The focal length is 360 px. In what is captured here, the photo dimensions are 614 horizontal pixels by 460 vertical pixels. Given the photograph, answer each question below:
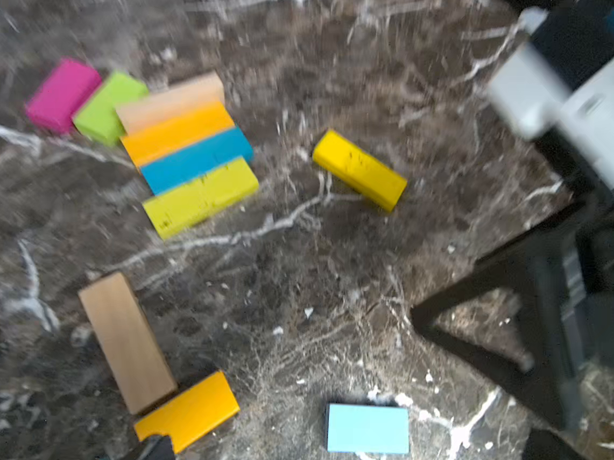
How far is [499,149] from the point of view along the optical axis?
1.290 feet

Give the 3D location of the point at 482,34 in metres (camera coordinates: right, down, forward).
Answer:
(0.236, -0.243, 0.467)

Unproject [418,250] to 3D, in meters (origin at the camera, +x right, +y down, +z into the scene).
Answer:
(0.106, 0.018, 0.331)

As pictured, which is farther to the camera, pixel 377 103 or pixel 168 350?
pixel 377 103

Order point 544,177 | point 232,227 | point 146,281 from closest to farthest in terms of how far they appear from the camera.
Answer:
point 146,281 < point 232,227 < point 544,177

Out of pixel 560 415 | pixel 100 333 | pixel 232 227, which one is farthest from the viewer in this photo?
pixel 232 227

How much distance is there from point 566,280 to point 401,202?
0.242m

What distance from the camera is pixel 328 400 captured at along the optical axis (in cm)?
27.0

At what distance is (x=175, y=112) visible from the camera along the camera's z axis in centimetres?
33.9

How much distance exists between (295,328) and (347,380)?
0.056m

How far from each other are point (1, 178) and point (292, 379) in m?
0.271

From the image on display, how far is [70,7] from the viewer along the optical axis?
0.393 meters

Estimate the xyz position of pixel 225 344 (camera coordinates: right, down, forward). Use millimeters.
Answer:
(-60, 81, 279)

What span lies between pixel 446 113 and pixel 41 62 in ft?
1.320

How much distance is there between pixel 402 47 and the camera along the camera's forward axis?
43.5 cm

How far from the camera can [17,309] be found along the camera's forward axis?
0.275 meters

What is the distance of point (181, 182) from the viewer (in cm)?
31.6

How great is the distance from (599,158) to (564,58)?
0.119 ft

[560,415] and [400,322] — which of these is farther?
[400,322]

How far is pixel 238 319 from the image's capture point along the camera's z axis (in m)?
0.288

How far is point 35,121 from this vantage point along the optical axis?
33.2 cm

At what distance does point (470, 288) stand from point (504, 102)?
70 millimetres

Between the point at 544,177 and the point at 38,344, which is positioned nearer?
the point at 38,344
